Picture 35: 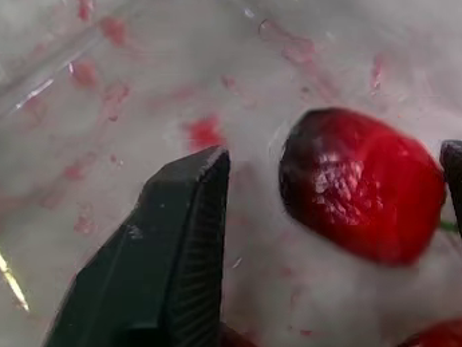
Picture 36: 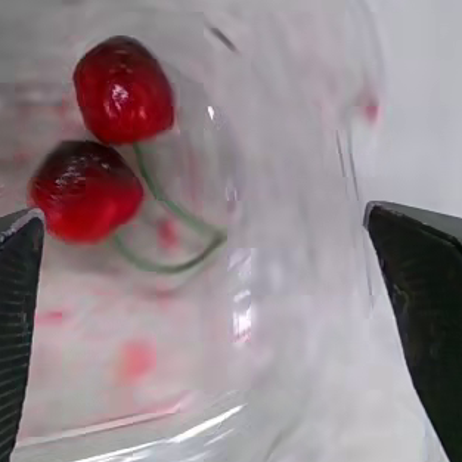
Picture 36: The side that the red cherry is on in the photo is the left.
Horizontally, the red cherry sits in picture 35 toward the right.
